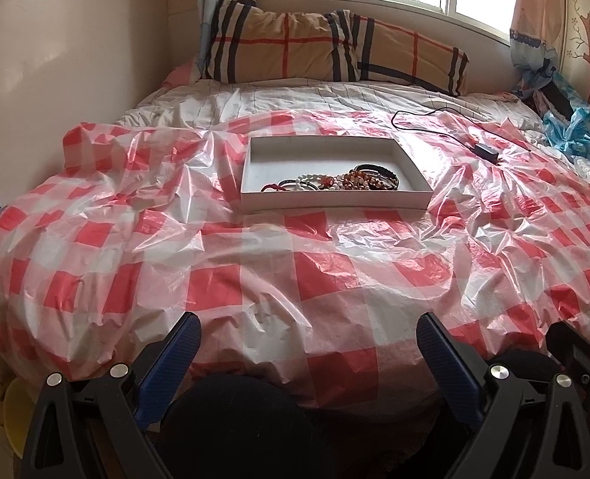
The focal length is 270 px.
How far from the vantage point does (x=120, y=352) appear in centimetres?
20.6

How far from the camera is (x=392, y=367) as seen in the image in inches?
7.57

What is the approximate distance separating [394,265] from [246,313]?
16.7 cm

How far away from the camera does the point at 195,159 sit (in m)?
0.43

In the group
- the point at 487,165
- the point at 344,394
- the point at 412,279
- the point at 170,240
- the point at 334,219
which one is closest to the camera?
the point at 344,394

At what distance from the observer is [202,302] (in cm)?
24.1

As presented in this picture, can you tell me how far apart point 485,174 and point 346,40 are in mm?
851

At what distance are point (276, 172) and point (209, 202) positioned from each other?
13.1cm

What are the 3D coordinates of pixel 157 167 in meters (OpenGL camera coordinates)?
(-0.264, 0.136, -0.449)

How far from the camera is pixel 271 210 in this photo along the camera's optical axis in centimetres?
37.6

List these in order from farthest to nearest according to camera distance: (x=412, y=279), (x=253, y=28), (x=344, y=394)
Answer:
1. (x=253, y=28)
2. (x=412, y=279)
3. (x=344, y=394)

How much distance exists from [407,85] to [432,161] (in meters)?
0.73

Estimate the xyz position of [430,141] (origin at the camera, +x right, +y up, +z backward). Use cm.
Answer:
(31.8, 23.2, -54.5)

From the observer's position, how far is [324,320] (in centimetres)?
22.0

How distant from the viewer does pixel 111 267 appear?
0.869ft

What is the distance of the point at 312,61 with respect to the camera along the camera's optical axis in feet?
2.96

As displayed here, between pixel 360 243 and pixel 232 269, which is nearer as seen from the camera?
pixel 232 269

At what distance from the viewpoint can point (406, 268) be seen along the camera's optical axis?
27.7cm

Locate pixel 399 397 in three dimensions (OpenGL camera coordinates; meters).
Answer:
(0.092, -0.141, -0.196)

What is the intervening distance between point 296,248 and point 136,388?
227 millimetres

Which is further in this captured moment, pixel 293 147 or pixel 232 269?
pixel 293 147

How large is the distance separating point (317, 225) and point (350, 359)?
0.641 feet

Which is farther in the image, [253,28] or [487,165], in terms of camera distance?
[253,28]
